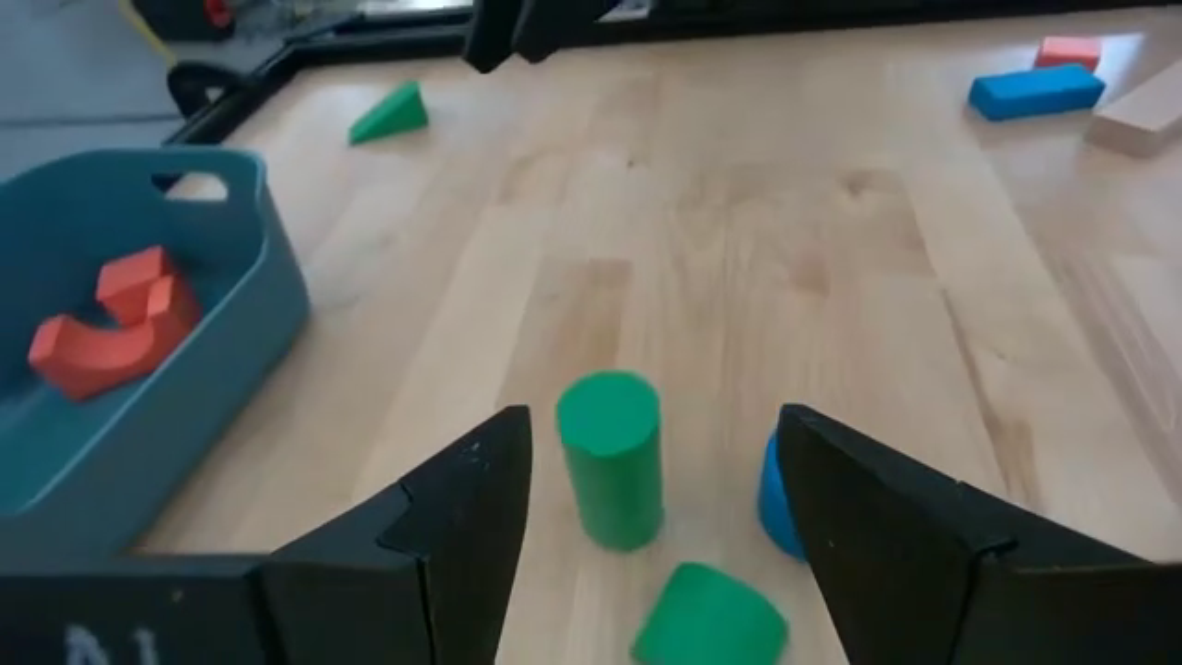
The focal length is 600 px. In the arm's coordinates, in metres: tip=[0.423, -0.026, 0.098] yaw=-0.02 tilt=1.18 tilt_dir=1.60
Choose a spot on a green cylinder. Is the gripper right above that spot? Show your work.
Green cylinder: at (610, 407)
Going straight down, the gripper lands at: (666, 627)
Gap right in the picture ≈ -0.011 m
Gap up in the picture ≈ 0.043 m
Picture right, in the arm's axes = (cos(yaw), sin(yaw)) = (cos(-0.02), sin(-0.02)) = (1.000, -0.020)
Picture up, in the arm's axes = (-sin(yaw), cos(yaw)) = (0.020, 1.000)
Move = gap right * picture right + gap up * picture up = -0.011 * (1.000, -0.020) + 0.043 * (0.020, 1.000) = (-0.010, 0.043) m
Goal = tip + move = (0.423, -0.026) + (-0.010, 0.043) = (0.413, 0.017) m
Distance to move = sqrt((-0.010)^2 + 0.043^2) = 0.044 m
Lined up (within 0.02 m)? 0.044 >= 0.02, so no
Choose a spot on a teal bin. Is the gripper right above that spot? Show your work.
Teal bin: at (100, 453)
Going straight down, the gripper lands at: (666, 627)
Gap right in the picture ≈ -0.183 m
Gap up in the picture ≈ 0.051 m
Picture right, in the arm's axes = (cos(yaw), sin(yaw)) = (cos(-0.02), sin(-0.02)) = (1.000, -0.020)
Picture up, in the arm's axes = (-sin(yaw), cos(yaw)) = (0.020, 1.000)
Move = gap right * picture right + gap up * picture up = -0.183 * (1.000, -0.020) + 0.051 * (0.020, 1.000) = (-0.182, 0.055) m
Goal = tip + move = (0.423, -0.026) + (-0.182, 0.055) = (0.241, 0.029) m
Distance to move = sqrt((-0.182)^2 + 0.055^2) = 0.190 m
Lined up (within 0.02 m)? 0.190 >= 0.02, so no
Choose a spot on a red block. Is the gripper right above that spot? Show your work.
Red block: at (1064, 48)
Going straight down, the gripper lands at: (666, 627)
Gap right in the picture ≈ 0.275 m
Gap up in the picture ≈ 0.329 m
Picture right, in the arm's axes = (cos(yaw), sin(yaw)) = (cos(-0.02), sin(-0.02)) = (1.000, -0.020)
Picture up, in the arm's axes = (-sin(yaw), cos(yaw)) = (0.020, 1.000)
Move = gap right * picture right + gap up * picture up = 0.275 * (1.000, -0.020) + 0.329 * (0.020, 1.000) = (0.282, 0.324) m
Goal = tip + move = (0.423, -0.026) + (0.282, 0.324) = (0.705, 0.298) m
Distance to move = sqrt(0.282^2 + 0.324^2) = 0.430 m
Lined up (within 0.02 m)? 0.430 >= 0.02, so no
